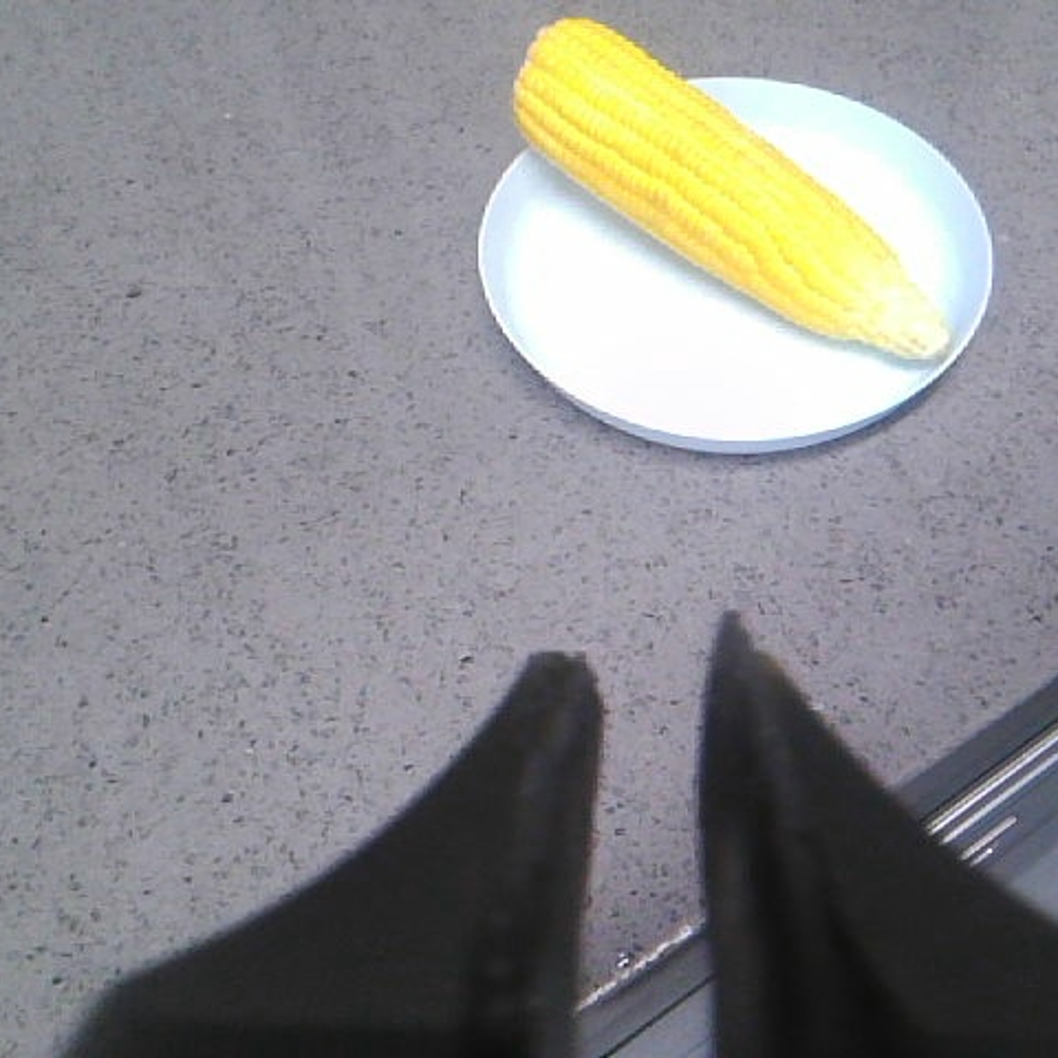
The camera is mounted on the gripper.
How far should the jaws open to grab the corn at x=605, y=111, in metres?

0.046 metres

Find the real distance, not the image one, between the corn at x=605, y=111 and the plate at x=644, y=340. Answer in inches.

3.1 inches

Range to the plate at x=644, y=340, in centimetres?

38.2 centimetres

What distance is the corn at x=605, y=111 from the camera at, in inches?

14.7 inches

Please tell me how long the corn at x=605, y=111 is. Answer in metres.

0.180 metres

